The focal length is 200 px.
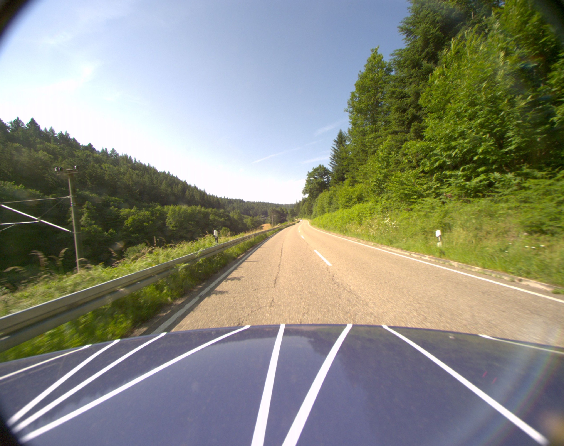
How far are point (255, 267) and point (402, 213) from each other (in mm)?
11714

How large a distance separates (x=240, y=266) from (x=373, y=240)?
9238 millimetres

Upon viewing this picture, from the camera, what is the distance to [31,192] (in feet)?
240

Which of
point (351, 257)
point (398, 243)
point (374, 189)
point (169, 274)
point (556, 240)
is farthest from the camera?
point (374, 189)

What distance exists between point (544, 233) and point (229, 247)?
1071 cm

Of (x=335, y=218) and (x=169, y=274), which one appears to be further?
(x=335, y=218)

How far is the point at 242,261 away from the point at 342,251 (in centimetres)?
533

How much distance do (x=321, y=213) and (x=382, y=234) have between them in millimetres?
38126

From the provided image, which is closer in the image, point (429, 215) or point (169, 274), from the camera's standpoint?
point (169, 274)

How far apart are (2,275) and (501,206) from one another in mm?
90150

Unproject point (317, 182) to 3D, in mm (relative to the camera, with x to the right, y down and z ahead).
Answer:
(13747, -16958, 78653)

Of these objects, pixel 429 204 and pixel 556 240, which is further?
pixel 429 204

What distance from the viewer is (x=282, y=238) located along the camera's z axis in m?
20.4

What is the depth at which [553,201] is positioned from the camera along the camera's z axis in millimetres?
5847

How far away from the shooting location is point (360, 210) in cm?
2075

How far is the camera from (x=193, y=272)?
206 inches

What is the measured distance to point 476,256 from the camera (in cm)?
609

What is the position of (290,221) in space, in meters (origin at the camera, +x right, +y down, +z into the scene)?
(2.89, -1.38, 79.62)

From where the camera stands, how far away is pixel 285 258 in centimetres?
924

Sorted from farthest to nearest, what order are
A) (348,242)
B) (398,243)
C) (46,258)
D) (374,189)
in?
(46,258)
(374,189)
(348,242)
(398,243)

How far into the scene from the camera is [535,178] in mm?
7269

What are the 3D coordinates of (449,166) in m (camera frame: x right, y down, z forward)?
(10.44, -3.65, 12.44)

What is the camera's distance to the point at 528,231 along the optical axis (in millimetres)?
5710
